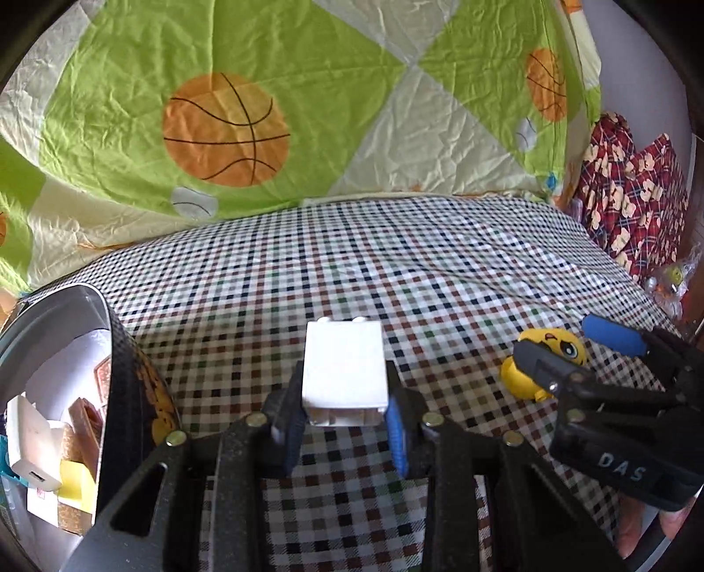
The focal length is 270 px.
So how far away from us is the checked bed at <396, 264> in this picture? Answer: about 25.4 centimeters
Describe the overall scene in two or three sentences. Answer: A black gripper holds a white block-like object above a checked cloth surface. A dark container with assorted small items sits on the left, while a yellow toy and another black gripper marked DAS are on the right. Behind them hangs or lies a green and cream fabric printed with sports balls.
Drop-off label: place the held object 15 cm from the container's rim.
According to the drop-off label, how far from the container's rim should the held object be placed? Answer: It should be placed 15 cm from the container's rim.
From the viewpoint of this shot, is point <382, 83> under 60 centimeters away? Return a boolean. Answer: true
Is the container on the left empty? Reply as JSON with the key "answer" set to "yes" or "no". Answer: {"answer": "no"}
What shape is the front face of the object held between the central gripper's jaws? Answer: It is roughly rectangular.
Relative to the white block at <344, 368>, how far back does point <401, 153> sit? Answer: about 23.2 centimeters
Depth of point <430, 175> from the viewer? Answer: about 36.6 centimeters
